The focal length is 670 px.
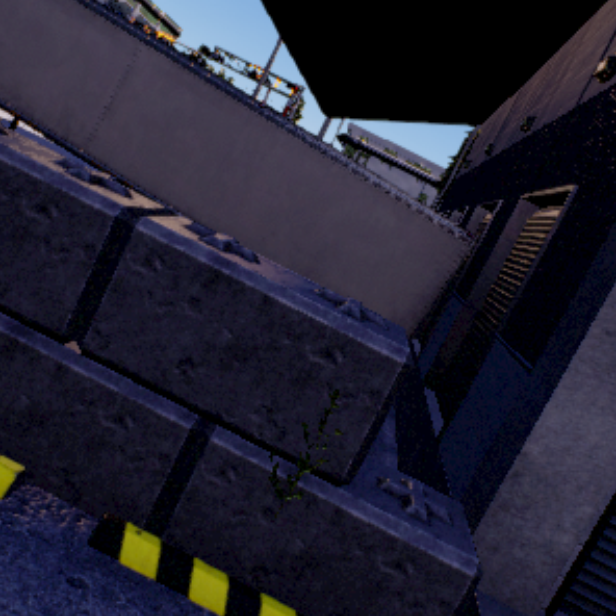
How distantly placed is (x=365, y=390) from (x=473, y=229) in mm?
12144

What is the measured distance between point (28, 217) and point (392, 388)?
2.52 m

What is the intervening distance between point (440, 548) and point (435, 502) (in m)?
0.49

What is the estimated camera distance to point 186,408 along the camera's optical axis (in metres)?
4.33

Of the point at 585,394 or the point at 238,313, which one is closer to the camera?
the point at 238,313

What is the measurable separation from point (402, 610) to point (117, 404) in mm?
2236

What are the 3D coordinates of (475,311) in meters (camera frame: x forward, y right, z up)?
(10.83, 2.73, -0.04)

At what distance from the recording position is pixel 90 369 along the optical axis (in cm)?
432

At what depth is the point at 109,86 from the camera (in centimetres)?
1325

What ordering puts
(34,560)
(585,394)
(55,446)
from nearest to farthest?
(34,560), (55,446), (585,394)

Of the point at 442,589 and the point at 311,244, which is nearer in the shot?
the point at 442,589

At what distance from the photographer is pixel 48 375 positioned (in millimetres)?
4334

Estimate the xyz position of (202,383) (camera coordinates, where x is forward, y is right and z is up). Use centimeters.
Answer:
(423, -66, -48)

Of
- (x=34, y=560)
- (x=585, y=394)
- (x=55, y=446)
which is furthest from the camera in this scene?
(x=585, y=394)

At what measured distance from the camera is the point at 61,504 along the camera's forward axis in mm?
4321

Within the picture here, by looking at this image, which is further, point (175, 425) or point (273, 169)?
point (273, 169)

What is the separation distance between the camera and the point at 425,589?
4233 millimetres

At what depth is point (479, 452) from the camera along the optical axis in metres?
6.46

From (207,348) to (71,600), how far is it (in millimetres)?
1555

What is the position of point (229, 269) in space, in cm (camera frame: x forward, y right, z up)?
(413, -48, 24)

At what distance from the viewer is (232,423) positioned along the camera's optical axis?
4238 millimetres

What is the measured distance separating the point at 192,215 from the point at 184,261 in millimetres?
9527

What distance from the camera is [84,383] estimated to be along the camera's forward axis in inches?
170
